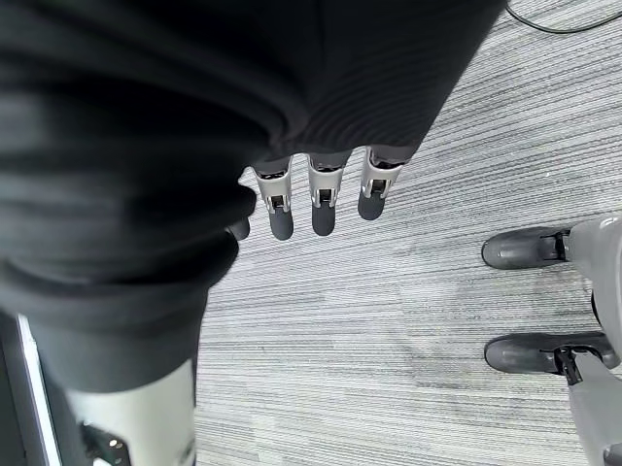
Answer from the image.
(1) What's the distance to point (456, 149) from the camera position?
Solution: 56.6 centimetres
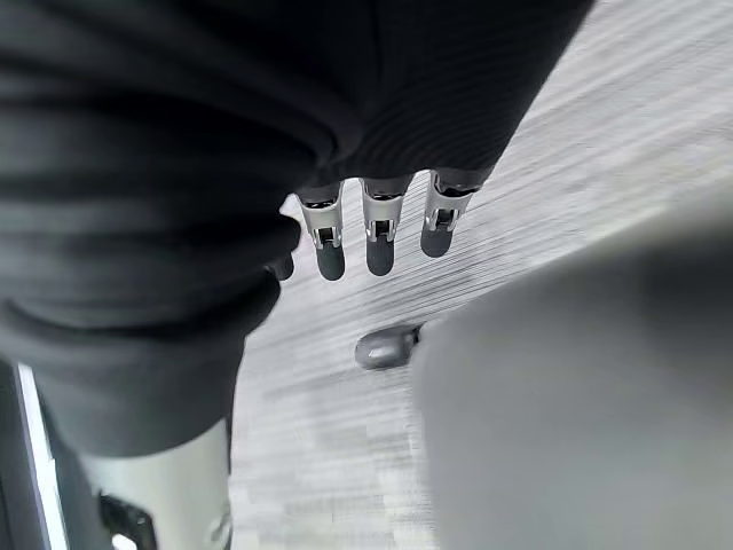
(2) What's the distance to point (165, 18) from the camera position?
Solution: 4.0 centimetres
